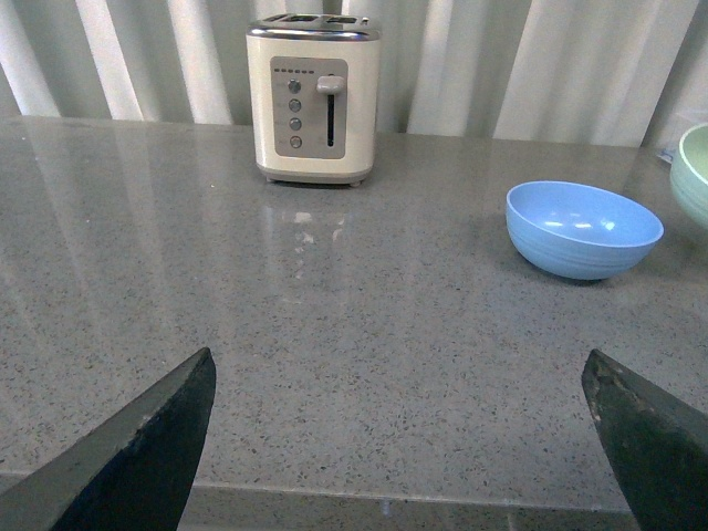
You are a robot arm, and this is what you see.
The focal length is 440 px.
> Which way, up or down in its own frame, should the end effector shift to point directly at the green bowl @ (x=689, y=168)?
down
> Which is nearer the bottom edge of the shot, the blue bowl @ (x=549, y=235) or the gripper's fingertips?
the gripper's fingertips
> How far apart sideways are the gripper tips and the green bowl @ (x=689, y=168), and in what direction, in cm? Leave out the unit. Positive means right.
27.8
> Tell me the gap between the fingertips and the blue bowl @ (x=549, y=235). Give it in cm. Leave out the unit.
30.8
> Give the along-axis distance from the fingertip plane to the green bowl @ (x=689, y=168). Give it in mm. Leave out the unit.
289
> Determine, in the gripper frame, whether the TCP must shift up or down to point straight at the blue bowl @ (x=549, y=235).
down
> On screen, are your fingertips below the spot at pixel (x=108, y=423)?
no
